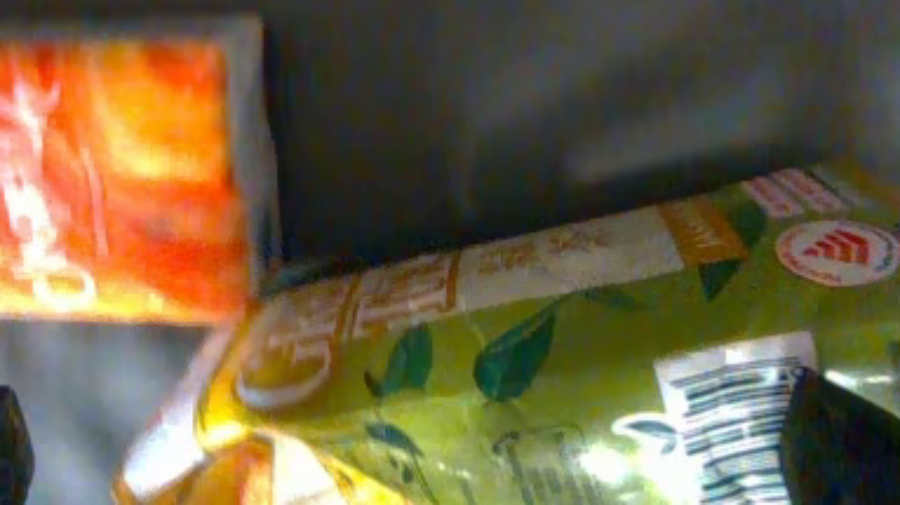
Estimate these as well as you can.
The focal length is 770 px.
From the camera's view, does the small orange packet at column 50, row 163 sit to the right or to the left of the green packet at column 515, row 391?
left
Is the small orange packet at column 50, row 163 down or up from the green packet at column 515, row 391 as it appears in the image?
up
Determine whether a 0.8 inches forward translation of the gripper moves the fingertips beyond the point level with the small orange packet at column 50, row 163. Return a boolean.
False
